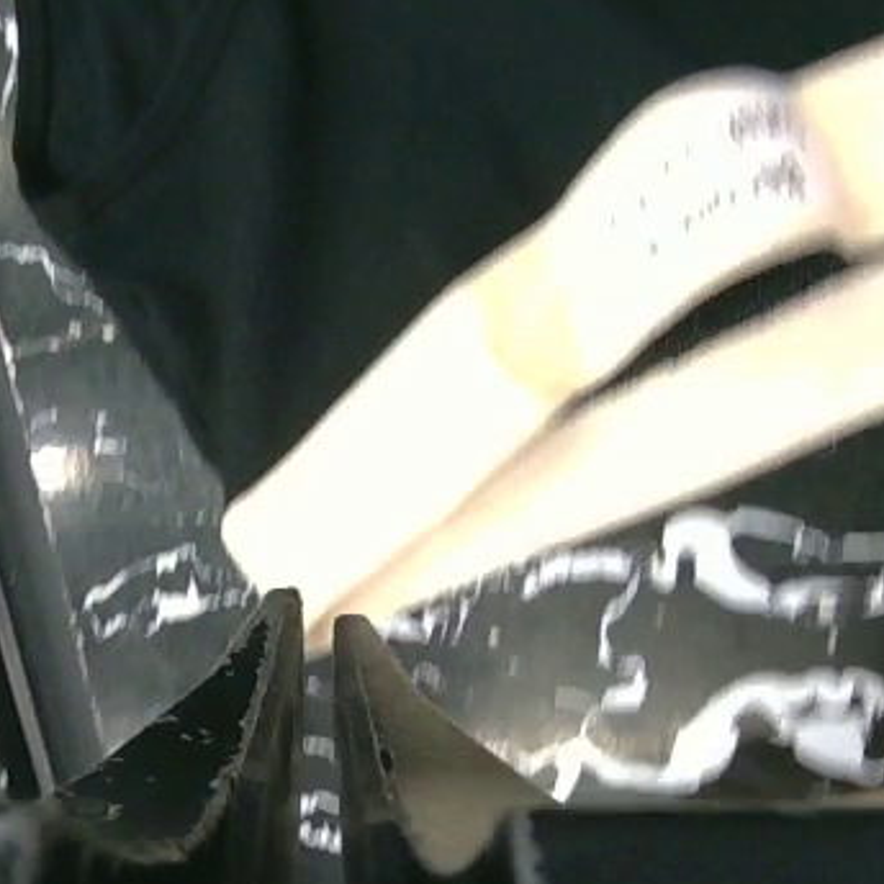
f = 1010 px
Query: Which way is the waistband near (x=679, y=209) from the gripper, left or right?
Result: right
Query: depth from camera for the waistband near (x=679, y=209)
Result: 192 millimetres
